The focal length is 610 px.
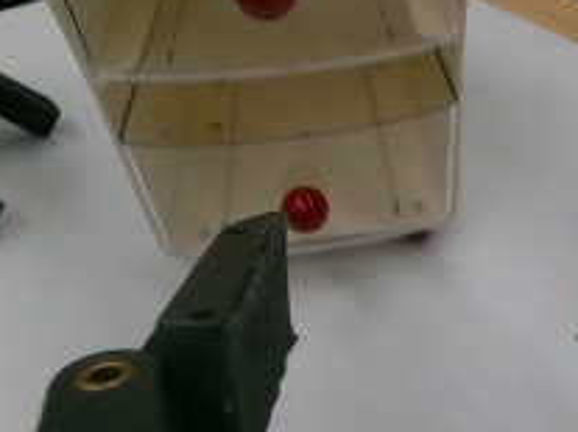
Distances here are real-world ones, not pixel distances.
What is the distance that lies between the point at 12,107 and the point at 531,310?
302 millimetres

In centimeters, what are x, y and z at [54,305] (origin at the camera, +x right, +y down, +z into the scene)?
(-10.0, 3.9, 28.3)

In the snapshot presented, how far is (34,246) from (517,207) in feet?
0.766

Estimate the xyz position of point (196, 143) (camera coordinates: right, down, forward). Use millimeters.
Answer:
(-32, -26, 224)

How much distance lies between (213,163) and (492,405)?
0.445ft

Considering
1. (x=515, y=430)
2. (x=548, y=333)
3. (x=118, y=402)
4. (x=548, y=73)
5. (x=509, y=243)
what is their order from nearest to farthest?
1. (x=118, y=402)
2. (x=515, y=430)
3. (x=548, y=333)
4. (x=509, y=243)
5. (x=548, y=73)

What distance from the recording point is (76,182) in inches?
13.63

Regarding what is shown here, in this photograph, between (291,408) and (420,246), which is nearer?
(291,408)

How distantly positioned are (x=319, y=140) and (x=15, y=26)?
369 mm

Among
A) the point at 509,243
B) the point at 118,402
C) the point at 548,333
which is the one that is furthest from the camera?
the point at 509,243

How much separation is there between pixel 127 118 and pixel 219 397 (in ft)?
0.540

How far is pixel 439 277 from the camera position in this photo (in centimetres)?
25.7

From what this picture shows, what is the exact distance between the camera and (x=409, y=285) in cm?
25.7

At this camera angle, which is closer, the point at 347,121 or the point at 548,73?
the point at 347,121

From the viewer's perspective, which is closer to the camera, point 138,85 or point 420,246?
point 138,85

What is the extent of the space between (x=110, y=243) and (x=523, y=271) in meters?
0.193

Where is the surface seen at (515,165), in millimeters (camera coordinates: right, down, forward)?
(119, -26, 304)

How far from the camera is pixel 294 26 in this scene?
0.208 metres

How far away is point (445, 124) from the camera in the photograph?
22.5cm

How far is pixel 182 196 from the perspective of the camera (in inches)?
9.53

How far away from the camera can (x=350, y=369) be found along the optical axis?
0.232m

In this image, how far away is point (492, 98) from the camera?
1.151 ft

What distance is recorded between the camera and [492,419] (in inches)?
8.13
